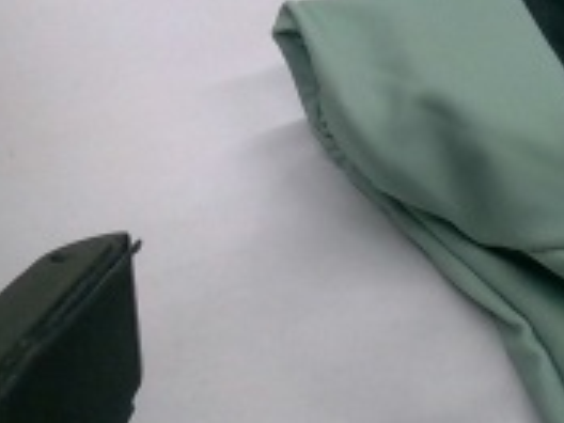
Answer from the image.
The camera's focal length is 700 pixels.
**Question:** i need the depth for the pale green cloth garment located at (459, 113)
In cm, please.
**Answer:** 14.9cm

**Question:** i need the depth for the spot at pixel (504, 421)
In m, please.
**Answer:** 0.137m

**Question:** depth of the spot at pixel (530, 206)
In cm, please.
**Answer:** 14.3cm

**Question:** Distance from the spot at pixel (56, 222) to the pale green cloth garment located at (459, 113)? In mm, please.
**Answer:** 106mm

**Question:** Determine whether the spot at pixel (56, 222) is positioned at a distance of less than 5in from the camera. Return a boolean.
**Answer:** False

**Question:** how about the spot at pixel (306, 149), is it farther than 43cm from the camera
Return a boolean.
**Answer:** False

